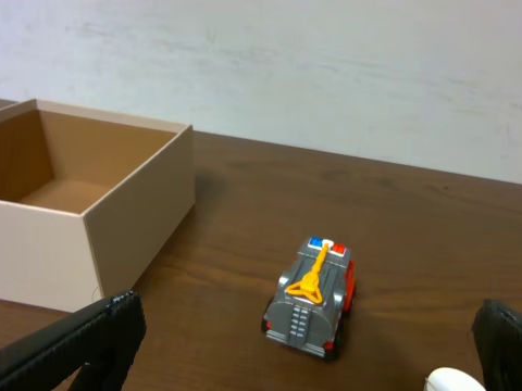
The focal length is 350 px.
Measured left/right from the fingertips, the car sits 0.3 cm right.
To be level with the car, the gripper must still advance 11.5 cm.
